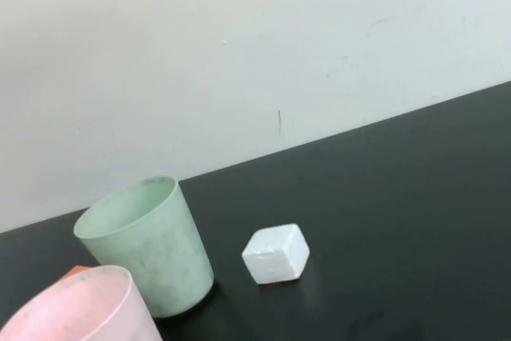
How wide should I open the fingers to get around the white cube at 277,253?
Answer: Roughly 4.6cm.
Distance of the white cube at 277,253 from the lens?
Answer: Roughly 38.0cm.
